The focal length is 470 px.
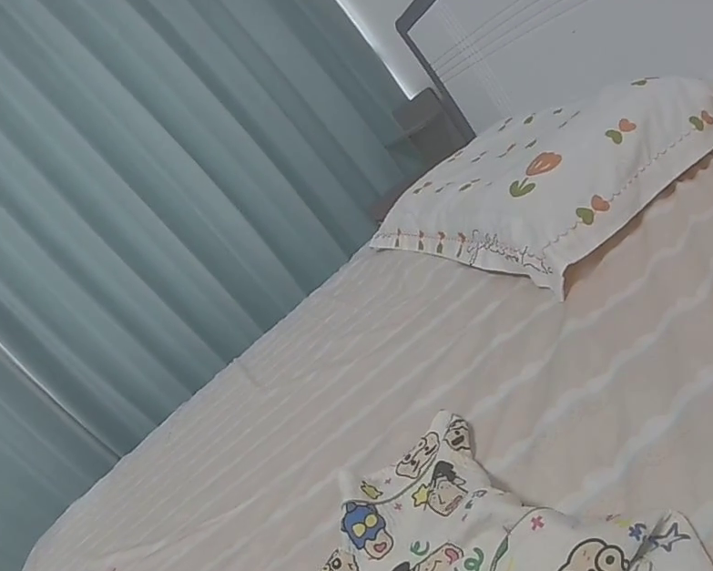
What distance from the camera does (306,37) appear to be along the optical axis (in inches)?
63.49

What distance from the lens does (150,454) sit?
1.12 meters

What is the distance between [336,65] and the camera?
1.66 m

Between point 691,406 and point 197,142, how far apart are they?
5.226ft

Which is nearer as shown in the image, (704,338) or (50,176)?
(704,338)

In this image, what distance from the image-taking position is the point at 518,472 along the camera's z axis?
1.063 ft

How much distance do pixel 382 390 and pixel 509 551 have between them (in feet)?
1.16

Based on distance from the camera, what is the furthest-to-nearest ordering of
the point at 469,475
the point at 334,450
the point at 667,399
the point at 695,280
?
the point at 334,450 > the point at 695,280 > the point at 469,475 > the point at 667,399

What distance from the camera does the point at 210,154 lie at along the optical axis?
1.58m

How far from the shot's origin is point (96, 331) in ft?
5.11

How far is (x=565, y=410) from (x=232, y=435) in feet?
2.12

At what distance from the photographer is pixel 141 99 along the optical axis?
149.9 cm

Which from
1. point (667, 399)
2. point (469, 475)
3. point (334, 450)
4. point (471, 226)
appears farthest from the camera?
point (471, 226)

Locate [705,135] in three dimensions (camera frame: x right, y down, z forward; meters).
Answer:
(0.449, -0.224, 0.549)

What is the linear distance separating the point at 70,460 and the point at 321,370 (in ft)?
4.65

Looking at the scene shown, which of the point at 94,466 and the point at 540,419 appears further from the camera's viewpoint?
the point at 94,466

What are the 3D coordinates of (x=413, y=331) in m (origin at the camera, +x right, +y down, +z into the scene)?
(0.083, 0.064, 0.679)

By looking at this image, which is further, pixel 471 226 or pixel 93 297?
pixel 93 297

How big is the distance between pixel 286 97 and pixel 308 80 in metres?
0.10

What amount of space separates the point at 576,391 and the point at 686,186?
36.5cm

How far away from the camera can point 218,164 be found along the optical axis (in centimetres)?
159.0

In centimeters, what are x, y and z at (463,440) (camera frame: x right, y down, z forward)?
(9.4, 13.0, 38.7)

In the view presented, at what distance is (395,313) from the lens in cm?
77.7
